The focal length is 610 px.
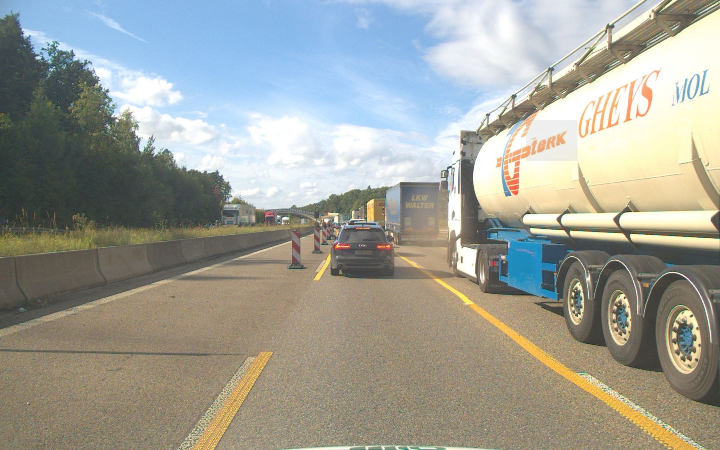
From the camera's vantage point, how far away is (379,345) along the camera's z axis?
302 inches

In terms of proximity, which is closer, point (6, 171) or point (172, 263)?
point (172, 263)

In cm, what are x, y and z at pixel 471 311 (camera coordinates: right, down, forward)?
(184, 150, 1060)

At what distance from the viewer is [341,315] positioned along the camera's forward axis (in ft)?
32.6

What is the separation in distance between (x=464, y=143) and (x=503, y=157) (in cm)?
441

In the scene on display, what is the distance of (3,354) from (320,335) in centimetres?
376

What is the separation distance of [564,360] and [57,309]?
26.8 ft

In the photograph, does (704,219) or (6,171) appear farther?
(6,171)

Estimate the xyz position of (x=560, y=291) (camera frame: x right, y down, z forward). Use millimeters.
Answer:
(2992, 1032, 9292)

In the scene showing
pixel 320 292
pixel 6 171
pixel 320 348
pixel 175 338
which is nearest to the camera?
pixel 320 348

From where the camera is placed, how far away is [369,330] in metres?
8.59

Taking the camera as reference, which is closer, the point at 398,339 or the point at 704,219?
the point at 704,219

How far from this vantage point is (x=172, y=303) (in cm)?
1122

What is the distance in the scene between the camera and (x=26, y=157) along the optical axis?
53.5m

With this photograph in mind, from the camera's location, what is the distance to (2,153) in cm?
5123

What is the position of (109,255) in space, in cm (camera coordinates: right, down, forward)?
(-639, 81, 1508)

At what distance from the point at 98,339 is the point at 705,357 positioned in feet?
22.8

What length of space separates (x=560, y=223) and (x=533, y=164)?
1.31 m

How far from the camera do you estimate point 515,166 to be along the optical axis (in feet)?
36.3

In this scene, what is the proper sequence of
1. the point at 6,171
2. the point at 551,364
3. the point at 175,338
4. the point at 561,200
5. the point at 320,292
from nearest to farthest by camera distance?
the point at 551,364 → the point at 175,338 → the point at 561,200 → the point at 320,292 → the point at 6,171

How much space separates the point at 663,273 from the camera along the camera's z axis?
244 inches

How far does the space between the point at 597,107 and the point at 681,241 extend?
2123 millimetres

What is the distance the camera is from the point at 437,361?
6787 millimetres
